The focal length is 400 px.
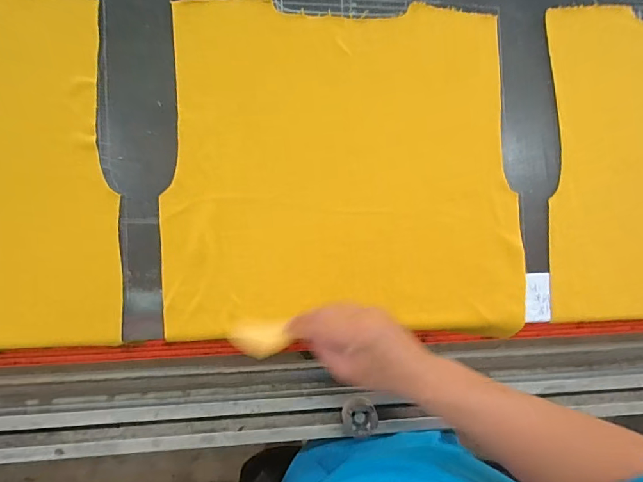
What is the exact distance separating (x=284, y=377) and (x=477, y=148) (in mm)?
388

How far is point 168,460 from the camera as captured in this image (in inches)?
49.01

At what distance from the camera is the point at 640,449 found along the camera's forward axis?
0.994 feet

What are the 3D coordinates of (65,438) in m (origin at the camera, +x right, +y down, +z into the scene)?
(-0.294, 0.227, 0.467)

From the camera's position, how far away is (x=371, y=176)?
19.81 inches

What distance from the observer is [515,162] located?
53.6 centimetres

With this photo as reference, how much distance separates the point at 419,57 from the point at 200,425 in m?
0.541

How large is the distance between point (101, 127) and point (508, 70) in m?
0.529

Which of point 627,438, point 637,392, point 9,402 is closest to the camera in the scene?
point 627,438

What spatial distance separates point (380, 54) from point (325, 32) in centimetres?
7.5

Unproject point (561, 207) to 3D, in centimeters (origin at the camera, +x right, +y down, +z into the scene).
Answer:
(32.6, -4.5, 52.8)

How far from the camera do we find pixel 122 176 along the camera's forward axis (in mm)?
497

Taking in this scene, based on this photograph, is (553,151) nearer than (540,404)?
No

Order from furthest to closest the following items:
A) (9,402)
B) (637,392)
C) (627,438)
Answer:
(637,392) → (9,402) → (627,438)

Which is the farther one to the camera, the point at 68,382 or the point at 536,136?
the point at 536,136

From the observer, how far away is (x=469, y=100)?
0.531 meters

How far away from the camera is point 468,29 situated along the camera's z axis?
1.780ft

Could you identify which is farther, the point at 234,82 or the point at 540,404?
the point at 234,82

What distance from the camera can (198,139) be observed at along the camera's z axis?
0.504 metres

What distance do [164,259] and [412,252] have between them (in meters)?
0.306

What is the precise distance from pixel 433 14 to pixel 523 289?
0.387m

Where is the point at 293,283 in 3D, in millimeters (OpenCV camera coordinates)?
(-36, 55, 509)

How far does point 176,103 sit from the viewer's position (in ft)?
1.664
